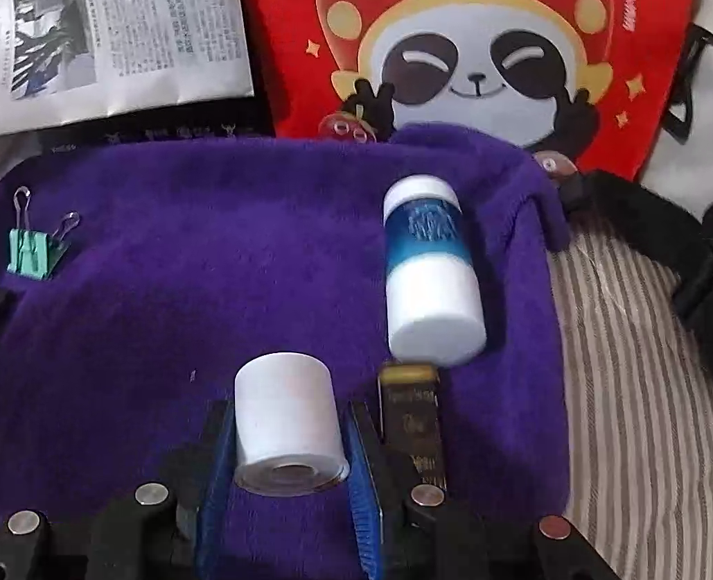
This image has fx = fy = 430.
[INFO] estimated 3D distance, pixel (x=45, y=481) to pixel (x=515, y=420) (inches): 7.3
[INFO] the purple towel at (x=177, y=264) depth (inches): 7.9
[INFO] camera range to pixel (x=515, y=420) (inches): 5.3
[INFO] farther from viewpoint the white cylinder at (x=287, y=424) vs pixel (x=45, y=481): pixel (x=45, y=481)
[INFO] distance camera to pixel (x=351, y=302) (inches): 7.3
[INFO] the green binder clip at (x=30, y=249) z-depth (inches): 7.7
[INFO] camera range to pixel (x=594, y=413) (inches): 6.1
